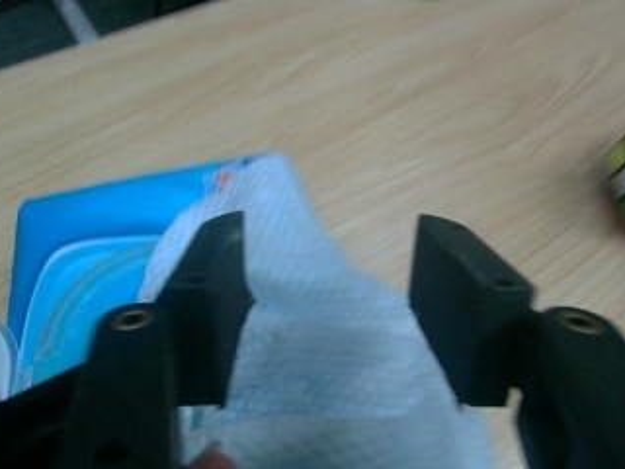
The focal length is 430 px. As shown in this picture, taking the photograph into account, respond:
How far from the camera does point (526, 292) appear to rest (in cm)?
7.3

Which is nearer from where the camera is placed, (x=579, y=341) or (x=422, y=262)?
(x=579, y=341)

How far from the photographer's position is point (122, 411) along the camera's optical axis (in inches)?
2.06

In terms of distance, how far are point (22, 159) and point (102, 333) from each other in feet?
0.87

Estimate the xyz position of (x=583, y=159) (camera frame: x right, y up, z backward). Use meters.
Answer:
(0.178, 0.050, -0.287)

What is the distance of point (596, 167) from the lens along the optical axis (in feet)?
0.93

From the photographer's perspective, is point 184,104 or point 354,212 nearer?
point 354,212

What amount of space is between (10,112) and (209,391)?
317 millimetres

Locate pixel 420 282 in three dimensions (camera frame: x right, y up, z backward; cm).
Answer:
(2.5, -1.1, -9.8)

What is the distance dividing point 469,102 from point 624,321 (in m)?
0.18

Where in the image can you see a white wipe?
[336, 342]

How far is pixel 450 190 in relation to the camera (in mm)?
267

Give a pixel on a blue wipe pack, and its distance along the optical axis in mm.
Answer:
(81, 217), 161 mm

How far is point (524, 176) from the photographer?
0.28 m

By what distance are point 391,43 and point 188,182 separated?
0.26m

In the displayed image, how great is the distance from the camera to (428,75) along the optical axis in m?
0.33

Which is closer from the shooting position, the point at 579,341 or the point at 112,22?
the point at 579,341

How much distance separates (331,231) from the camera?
9.65 inches

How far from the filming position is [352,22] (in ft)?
1.23
